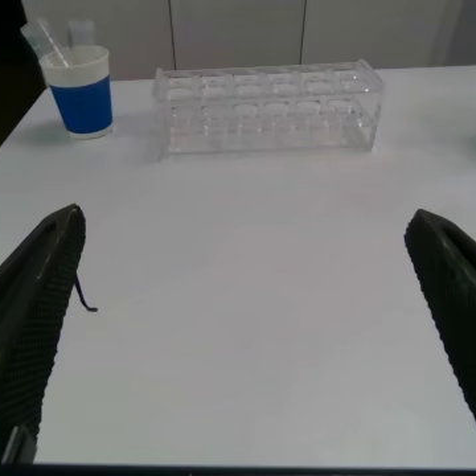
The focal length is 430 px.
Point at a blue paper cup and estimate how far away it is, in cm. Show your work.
Pixel: (78, 81)
Edges: (73, 46), (79, 137)
Apparent span = √((79 - 73)² + (137 - 46)²) = 91 px
Physical span ≈ 10.5 cm
Distance = focal length × physical span / apparent span = 430 × 10.5 / 91 = 49.6 cm
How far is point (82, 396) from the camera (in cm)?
26.8
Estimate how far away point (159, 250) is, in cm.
36.4
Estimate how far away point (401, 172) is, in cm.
43.7
